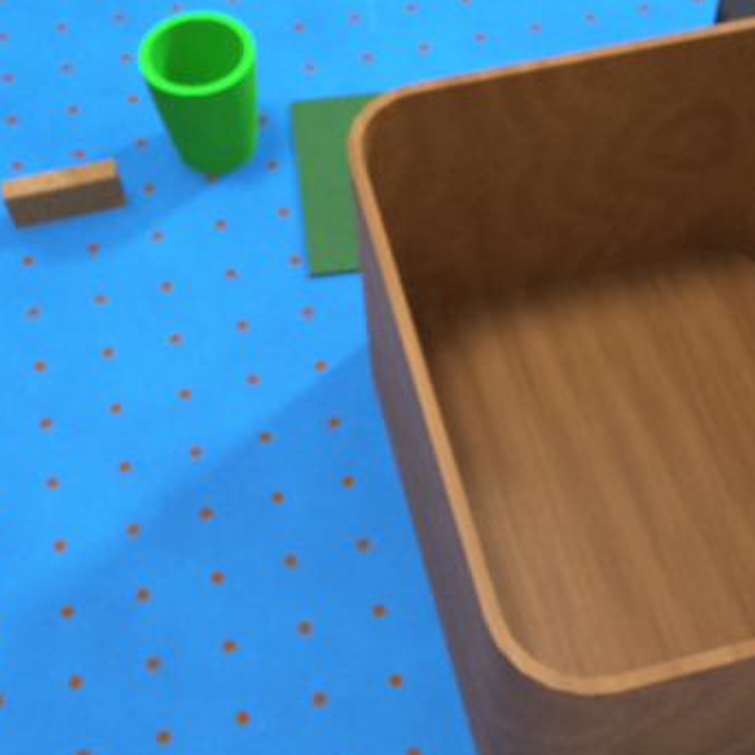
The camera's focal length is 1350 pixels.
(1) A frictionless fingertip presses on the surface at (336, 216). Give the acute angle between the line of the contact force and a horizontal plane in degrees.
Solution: 90
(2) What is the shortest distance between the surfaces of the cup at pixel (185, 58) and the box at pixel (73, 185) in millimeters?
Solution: 27
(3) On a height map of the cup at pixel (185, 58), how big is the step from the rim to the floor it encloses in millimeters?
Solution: 56
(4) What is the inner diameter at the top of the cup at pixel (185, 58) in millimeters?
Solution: 42
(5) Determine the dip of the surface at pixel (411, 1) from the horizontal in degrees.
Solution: 0
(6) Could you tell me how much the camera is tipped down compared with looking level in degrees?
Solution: 57
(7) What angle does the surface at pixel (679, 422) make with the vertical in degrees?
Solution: 90
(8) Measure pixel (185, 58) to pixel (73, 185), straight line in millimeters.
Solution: 79
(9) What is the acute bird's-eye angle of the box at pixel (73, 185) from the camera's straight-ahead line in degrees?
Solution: 81
